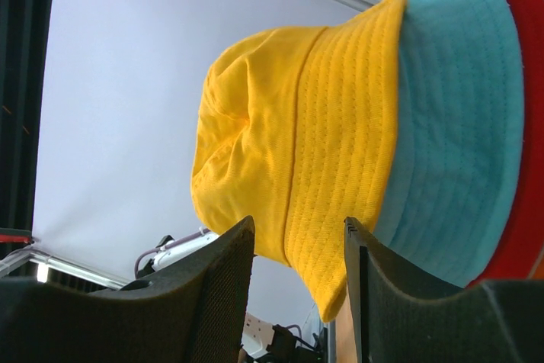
(1) The yellow brim at (x=329, y=229) left of the gripper? Yes or no?
Solution: no
(2) I need the approach-axis distance from the fingertips to the yellow brim at (x=329, y=229).
Solution: approx. 0.010 metres
